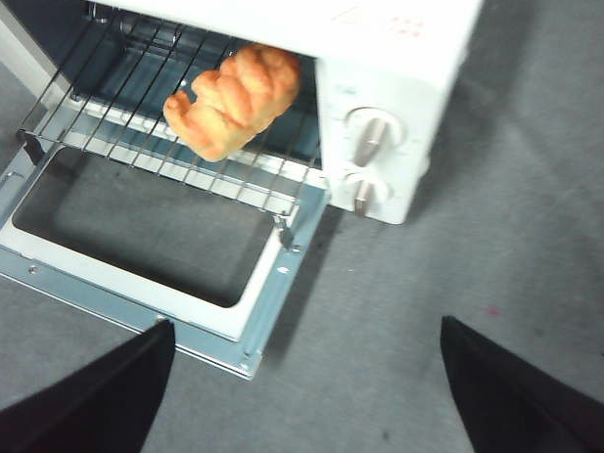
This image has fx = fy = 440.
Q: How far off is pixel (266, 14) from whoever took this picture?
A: 23.6 cm
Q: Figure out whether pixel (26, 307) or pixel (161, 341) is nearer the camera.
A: Pixel (161, 341)
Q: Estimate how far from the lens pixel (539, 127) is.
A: 42.8 cm
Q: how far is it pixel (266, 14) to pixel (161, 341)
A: 19.0 cm
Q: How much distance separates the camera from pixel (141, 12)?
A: 25.1 cm
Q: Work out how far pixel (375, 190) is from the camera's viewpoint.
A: 32.7 cm
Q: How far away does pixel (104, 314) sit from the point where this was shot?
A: 34.7 cm
